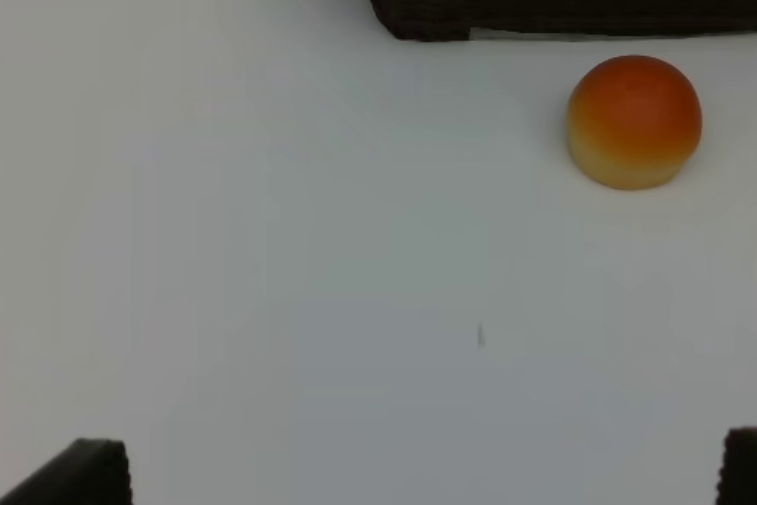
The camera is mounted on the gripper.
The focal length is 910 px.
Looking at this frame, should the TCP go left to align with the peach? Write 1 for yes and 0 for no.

0

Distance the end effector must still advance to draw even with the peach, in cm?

Looks like 32.7 cm.

